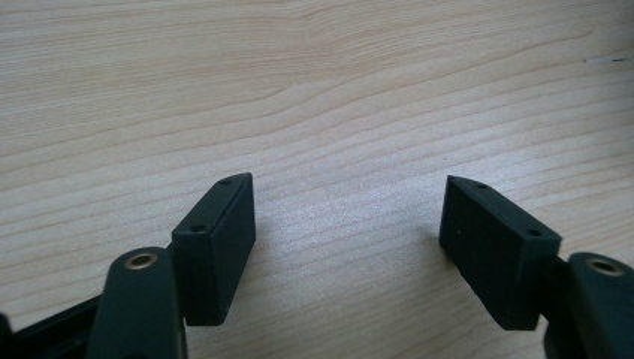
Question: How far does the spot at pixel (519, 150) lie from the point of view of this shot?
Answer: 127mm

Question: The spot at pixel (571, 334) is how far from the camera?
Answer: 57mm

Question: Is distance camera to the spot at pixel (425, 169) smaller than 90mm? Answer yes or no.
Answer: No

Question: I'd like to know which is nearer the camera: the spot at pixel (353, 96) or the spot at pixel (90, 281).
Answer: The spot at pixel (90, 281)

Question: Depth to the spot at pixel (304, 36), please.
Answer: 158mm

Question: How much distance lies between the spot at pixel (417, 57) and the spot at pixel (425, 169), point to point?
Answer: 63mm

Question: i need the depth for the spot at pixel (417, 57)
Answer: 152mm

